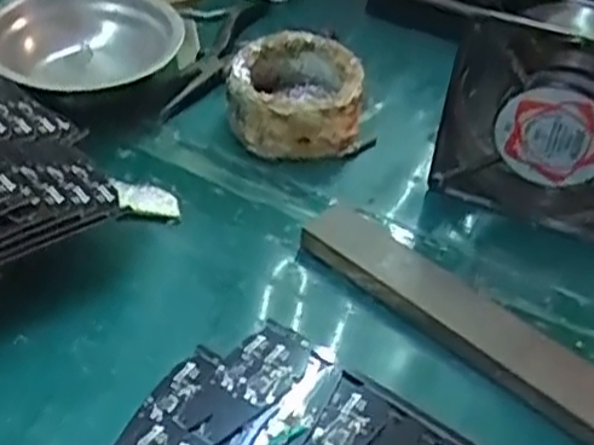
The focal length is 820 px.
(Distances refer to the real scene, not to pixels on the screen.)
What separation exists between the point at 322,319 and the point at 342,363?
0.106 feet

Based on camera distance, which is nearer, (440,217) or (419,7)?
(440,217)

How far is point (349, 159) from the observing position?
0.507 metres

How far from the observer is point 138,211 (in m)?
0.451

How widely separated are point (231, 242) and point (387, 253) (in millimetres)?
84

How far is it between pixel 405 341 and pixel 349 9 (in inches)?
11.77

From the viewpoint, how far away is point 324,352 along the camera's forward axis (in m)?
0.391

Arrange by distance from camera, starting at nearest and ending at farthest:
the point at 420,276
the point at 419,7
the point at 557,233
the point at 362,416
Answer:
the point at 362,416, the point at 420,276, the point at 557,233, the point at 419,7

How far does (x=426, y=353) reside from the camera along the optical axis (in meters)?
0.406

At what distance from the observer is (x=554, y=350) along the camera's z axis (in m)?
0.397

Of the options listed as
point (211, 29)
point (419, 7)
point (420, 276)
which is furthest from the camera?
point (419, 7)

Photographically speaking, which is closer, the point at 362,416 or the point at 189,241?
the point at 362,416

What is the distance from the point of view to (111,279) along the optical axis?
1.399ft

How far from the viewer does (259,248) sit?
44.1cm

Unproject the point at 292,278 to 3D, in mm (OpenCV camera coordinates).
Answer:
(-3, 30, 431)

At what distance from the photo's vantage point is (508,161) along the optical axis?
1.505ft

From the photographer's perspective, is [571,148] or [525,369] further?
[571,148]

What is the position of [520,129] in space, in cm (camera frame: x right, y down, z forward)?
(11.9, -4.9, 44.0)

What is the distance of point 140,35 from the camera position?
0.539m

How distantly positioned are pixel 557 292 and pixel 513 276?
0.026m

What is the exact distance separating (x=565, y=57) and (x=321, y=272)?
16.8 centimetres

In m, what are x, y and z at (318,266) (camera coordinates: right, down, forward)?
(0.012, 0.024, 0.438)

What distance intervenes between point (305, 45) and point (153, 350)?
0.228m
